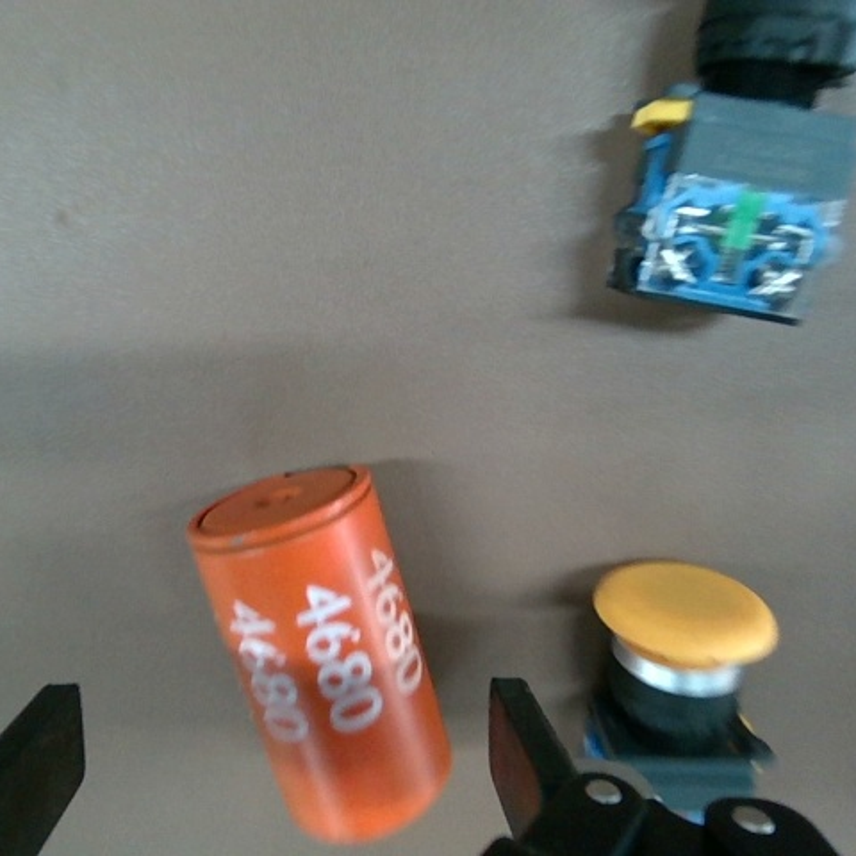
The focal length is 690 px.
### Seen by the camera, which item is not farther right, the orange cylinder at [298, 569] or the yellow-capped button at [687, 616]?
The orange cylinder.

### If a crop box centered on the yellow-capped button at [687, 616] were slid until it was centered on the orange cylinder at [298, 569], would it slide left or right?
Left.

